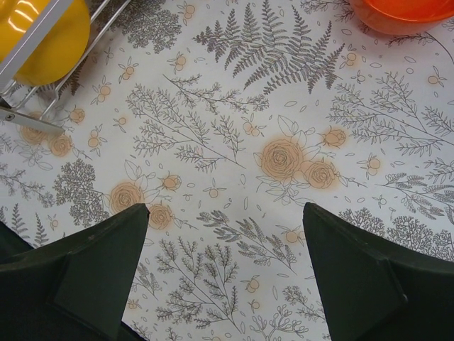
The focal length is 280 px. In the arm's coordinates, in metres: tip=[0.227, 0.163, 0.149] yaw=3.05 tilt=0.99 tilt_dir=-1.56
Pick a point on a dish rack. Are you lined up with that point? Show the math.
Dish rack: at (15, 60)
Where the gripper would land if lowered vertically: (247, 207)
Offset right in the image ≈ -0.182 m
Offset up in the image ≈ 0.121 m
Image right, in the arm's axes = (cos(yaw), sin(yaw)) = (cos(3.05), sin(3.05)) = (-0.996, 0.091)
Image up, in the arm's axes = (-sin(yaw), cos(yaw)) = (-0.091, -0.996)
Move = offset right × image right + offset up × image up = -0.182 × (-0.996, 0.091) + 0.121 × (-0.091, -0.996) = (0.170, -0.137) m
Target = tip + move = (0.227, 0.163) + (0.170, -0.137) = (0.397, 0.026) m
Length of the move = √(0.170² + (-0.137)²) = 0.218 m
Lined up (within 0.02 m)? 0.218 ≥ 0.02, so no
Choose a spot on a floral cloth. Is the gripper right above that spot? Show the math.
Floral cloth: at (225, 114)
Where the gripper would land if lowered vertically: (247, 207)
Offset right in the image ≈ -0.022 m
Offset up in the image ≈ 0.097 m
Image right, in the arm's axes = (cos(yaw), sin(yaw)) = (cos(3.05), sin(3.05)) = (-0.996, 0.091)
Image up, in the arm's axes = (-sin(yaw), cos(yaw)) = (-0.091, -0.996)
Move = offset right × image right + offset up × image up = -0.022 × (-0.996, 0.091) + 0.097 × (-0.091, -0.996) = (0.013, -0.099) m
Target = tip + move = (0.227, 0.163) + (0.013, -0.099) = (0.240, 0.064) m
Length of the move = √(0.013² + (-0.099)²) = 0.100 m
Lined up (within 0.02 m)? 0.100 ≥ 0.02, so no
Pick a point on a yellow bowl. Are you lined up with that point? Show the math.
Yellow bowl: at (55, 56)
Where the gripper would land if lowered vertically: (247, 207)
Offset right in the image ≈ -0.169 m
Offset up in the image ≈ 0.137 m
Image right, in the arm's axes = (cos(yaw), sin(yaw)) = (cos(3.05), sin(3.05)) = (-0.996, 0.091)
Image up, in the arm's axes = (-sin(yaw), cos(yaw)) = (-0.091, -0.996)
Move = offset right × image right + offset up × image up = -0.169 × (-0.996, 0.091) + 0.137 × (-0.091, -0.996) = (0.156, -0.152) m
Target = tip + move = (0.227, 0.163) + (0.156, -0.152) = (0.383, 0.011) m
Length of the move = √(0.156² + (-0.152)²) = 0.218 m
Lined up (within 0.02 m)? 0.218 ≥ 0.02, so no
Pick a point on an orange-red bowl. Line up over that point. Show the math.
Orange-red bowl: at (390, 17)
Where the gripper would land if lowered vertically: (247, 207)
Offset right in the image ≈ 0.121 m
Offset up in the image ≈ 0.151 m
Image right, in the arm's axes = (cos(yaw), sin(yaw)) = (cos(3.05), sin(3.05)) = (-0.996, 0.091)
Image up, in the arm's axes = (-sin(yaw), cos(yaw)) = (-0.091, -0.996)
Move = offset right × image right + offset up × image up = 0.121 × (-0.996, 0.091) + 0.151 × (-0.091, -0.996) = (-0.134, -0.139) m
Target = tip + move = (0.227, 0.163) + (-0.134, -0.139) = (0.093, 0.024) m
Length of the move = √((-0.134)² + (-0.139)²) = 0.193 m
Lined up before the move (within 0.02 m)? 0.193 ≥ 0.02, so no
